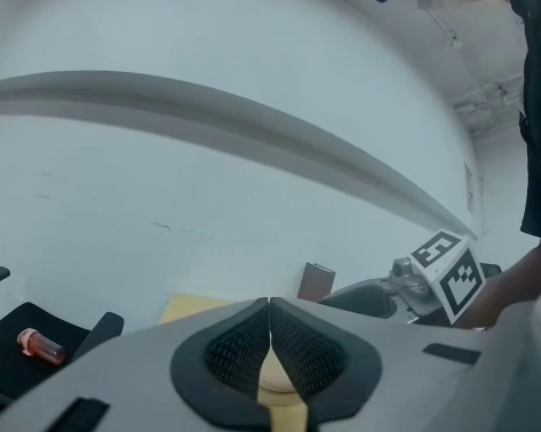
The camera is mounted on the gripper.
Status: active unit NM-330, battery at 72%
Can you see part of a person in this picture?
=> Yes, on the right.
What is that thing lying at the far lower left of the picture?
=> It's a small, reddish, see-through cylinder with an orange-pink end, resting on something black.
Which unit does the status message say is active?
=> The active unit is NM-330.
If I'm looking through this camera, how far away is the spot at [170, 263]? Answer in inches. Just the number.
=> 22.8
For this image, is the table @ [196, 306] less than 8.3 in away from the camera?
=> No
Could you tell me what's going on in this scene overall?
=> The view looks out over dark gripper fingers toward a pale surface and a large, plain white wall. A few small items are scattered around. The wide lens makes the long ledge along the wall look curved.
